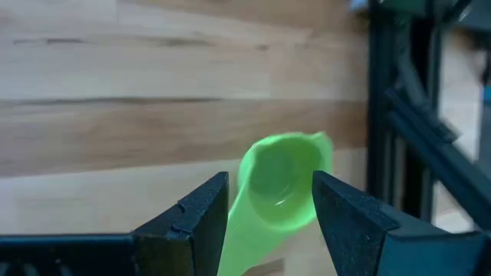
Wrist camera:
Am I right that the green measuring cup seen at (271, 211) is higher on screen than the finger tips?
no

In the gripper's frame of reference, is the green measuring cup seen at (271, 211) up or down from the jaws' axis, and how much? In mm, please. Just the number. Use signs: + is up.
-55

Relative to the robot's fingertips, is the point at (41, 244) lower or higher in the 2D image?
lower

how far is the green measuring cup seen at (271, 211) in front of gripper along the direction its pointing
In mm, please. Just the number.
52

